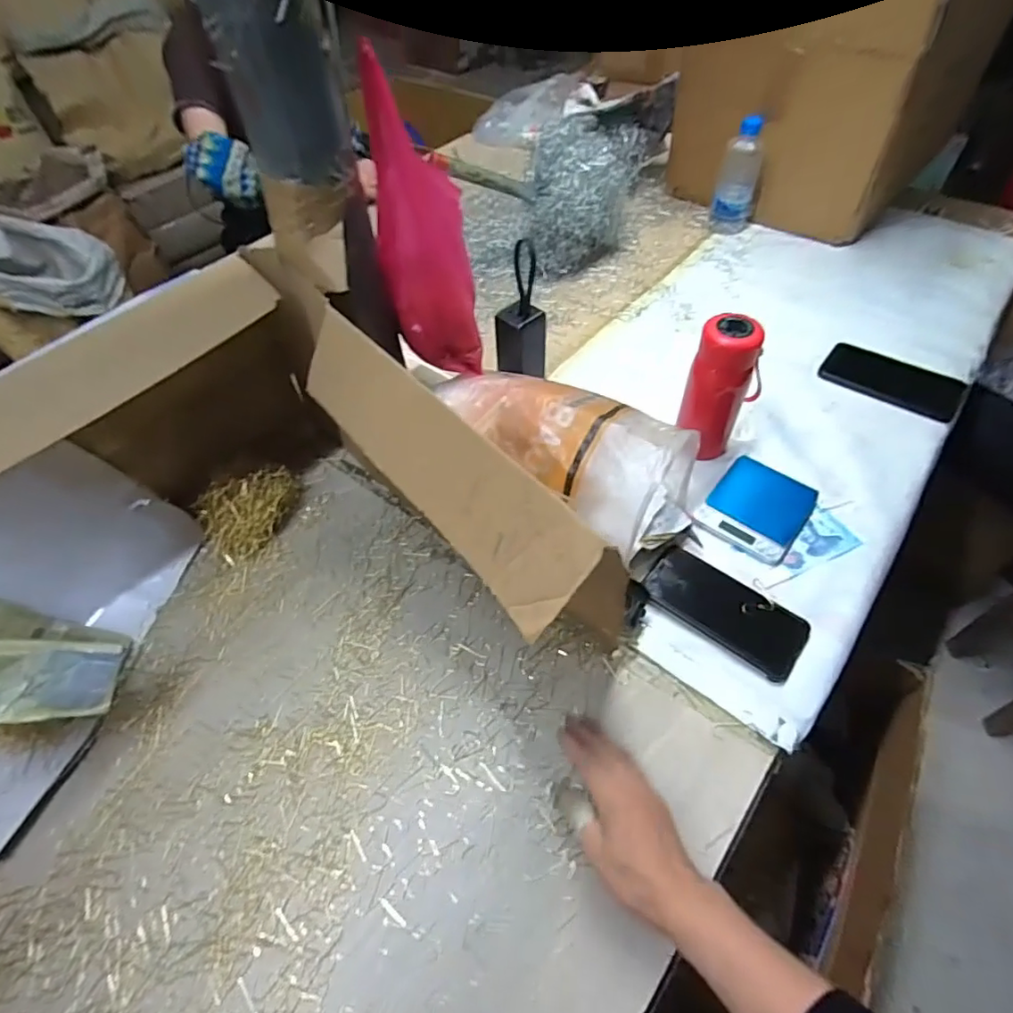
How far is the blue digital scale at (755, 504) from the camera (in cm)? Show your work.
Edge pixels: (715, 484), (802, 532)
Physical size across the view ≈ 11.7 cm
Size in pixels = √((802 - 715)² + (532 - 484)²) = 99 px
Focal length ≈ 560 px
Depth = focal length × physical size / size in pixels = 560 × 11.7 / 99 = 66.2 cm
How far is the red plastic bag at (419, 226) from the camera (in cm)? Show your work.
Edge pixels: (368, 39), (421, 359)
Physical size across the view ≈ 34.2 cm
Size in pixels = √((421 - 368)² + (359 - 39)²) = 324 px
Depth = focal length × physical size / size in pixels = 560 × 34.2 / 324 = 59.1 cm
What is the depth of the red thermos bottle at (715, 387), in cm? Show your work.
Edge pixels: (746, 315), (701, 461)
Physical size across the view ≈ 18.4 cm
Size in pixels = √((746 - 701)² + (461 - 315)²) = 153 px
Depth = focal length × physical size / size in pixels = 560 × 18.4 / 153 = 67.3 cm
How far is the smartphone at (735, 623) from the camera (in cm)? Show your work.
Edge pixels: (654, 563), (799, 657)
Physical size across the view ≈ 18.2 cm
Size in pixels = √((799 - 654)² + (657 - 563)²) = 173 px
Depth = focal length × physical size / size in pixels = 560 × 18.2 / 173 = 58.9 cm
